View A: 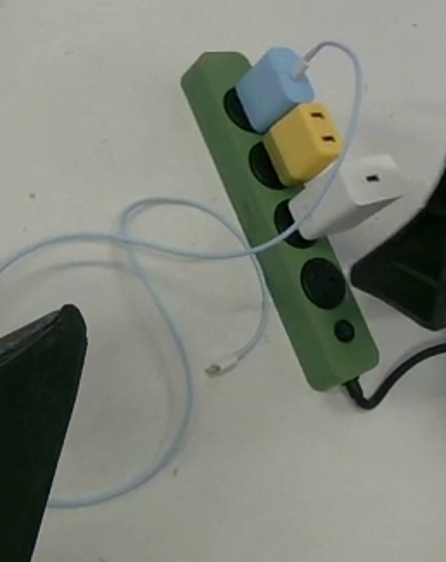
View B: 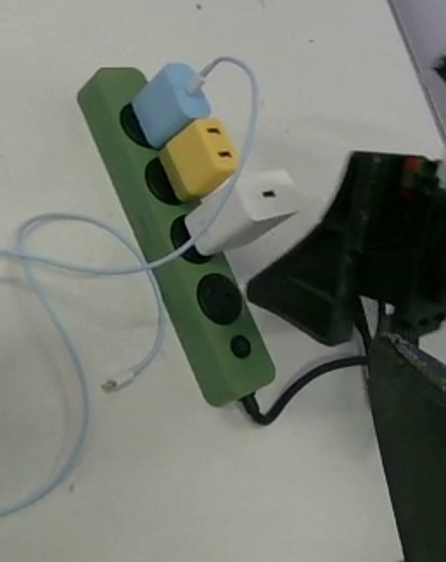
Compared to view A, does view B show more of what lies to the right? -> yes
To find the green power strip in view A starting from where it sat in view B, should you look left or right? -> right
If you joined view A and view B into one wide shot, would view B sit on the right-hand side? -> yes
